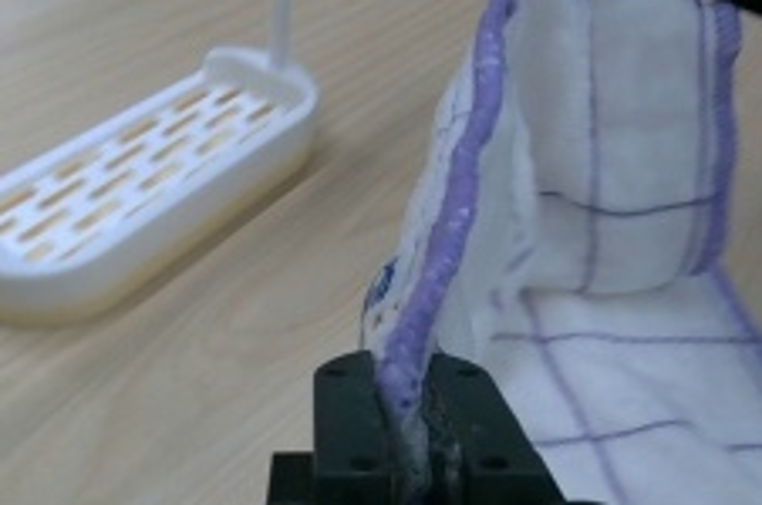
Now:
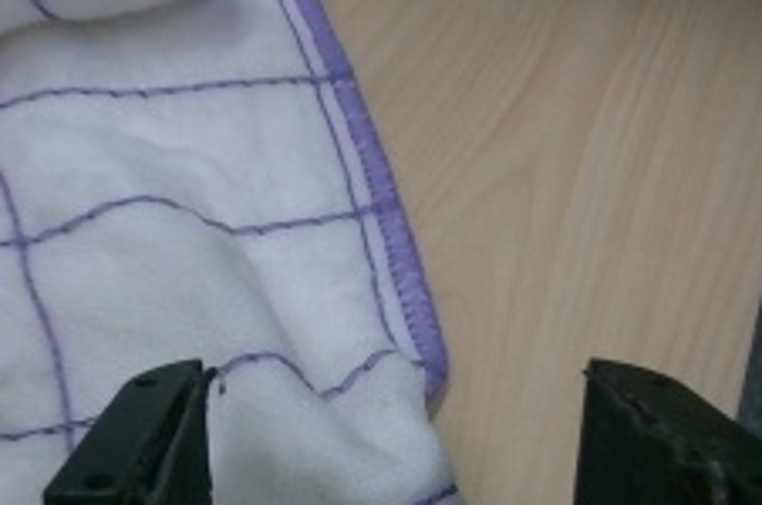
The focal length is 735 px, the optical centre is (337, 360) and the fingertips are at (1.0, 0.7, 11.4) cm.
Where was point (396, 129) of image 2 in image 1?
out of view
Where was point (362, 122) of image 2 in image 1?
out of view
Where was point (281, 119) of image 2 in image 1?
[724, 368]
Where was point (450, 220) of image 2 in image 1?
out of view
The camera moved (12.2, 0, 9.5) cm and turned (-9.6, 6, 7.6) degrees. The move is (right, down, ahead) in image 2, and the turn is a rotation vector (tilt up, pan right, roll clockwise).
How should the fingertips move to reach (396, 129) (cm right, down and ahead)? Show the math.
Same point in image 1: out of view, so can't triangulate
Estimated depth ~ 18.0 cm
Right of the camera = (x - centre x) * depth / focal length = (396 - 337) * 18.0 / 735 = 1.4 cm
Down from the camera = (y - centre y) * depth / focal length = (129 - 360) * 18.0 / 735 = -5.7 cm
Offset = (right, down, depth) - fingertips = (1.4, -5.7, 18.0) - (1.0, 0.7, 11.4) = (0.4, -6.4, 6.6) cm
Between the fingers? no
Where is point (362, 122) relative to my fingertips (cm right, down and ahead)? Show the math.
Same point in image 1: out of view, so can't triangulate
Estimated depth ~ 17.9 cm
Right of the camera = (x - centre x) * depth / focal length = (362 - 337) * 17.9 / 735 = 0.6 cm
Down from the camera = (y - centre y) * depth / focal length = (122 - 360) * 17.9 / 735 = -5.8 cm
Offset = (right, down, depth) - fingertips = (0.6, -5.8, 17.9) - (1.0, 0.7, 11.4) = (-0.4, -6.5, 6.5) cm
Between the fingers? no
